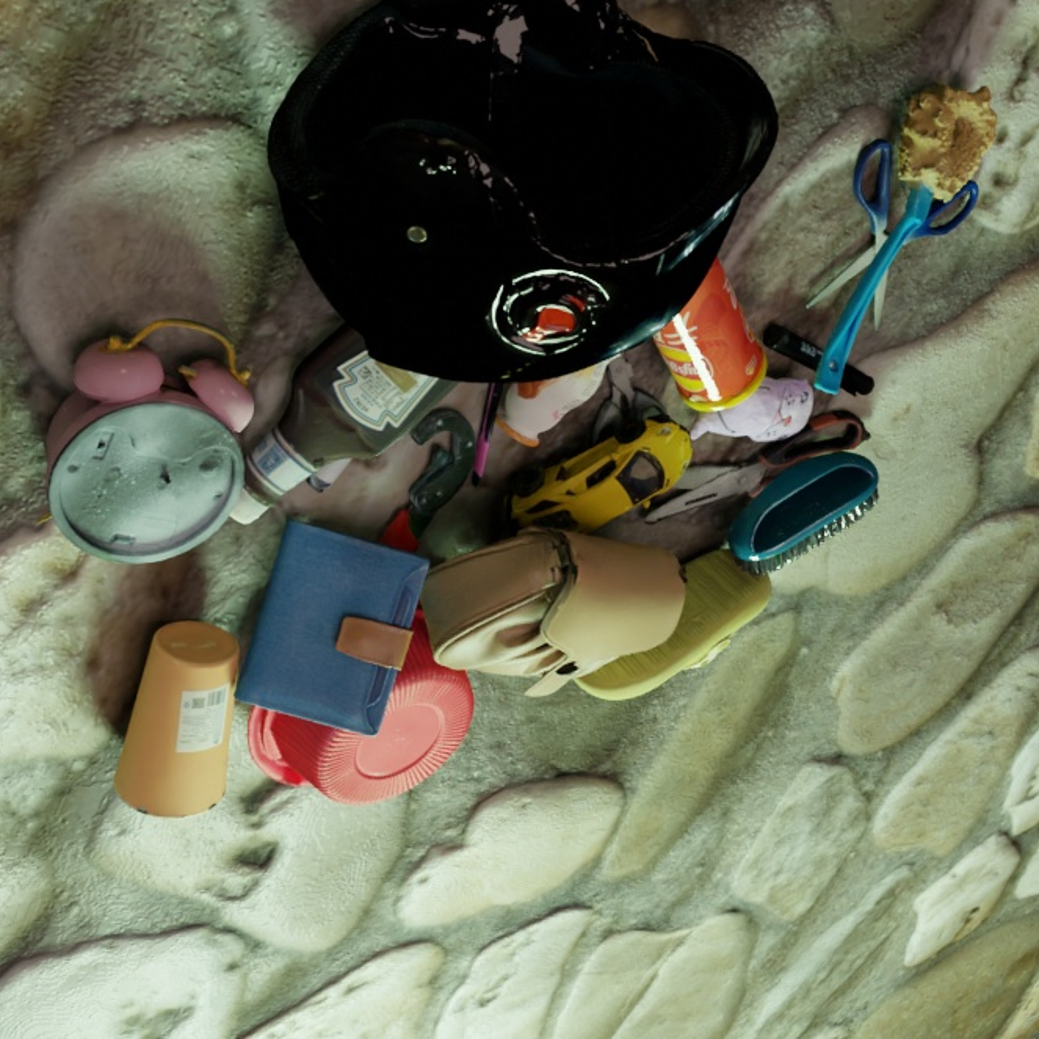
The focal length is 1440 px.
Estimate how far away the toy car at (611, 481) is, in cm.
108.8
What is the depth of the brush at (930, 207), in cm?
108.4
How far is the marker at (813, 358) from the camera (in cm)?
116.5
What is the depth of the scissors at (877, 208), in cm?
112.5
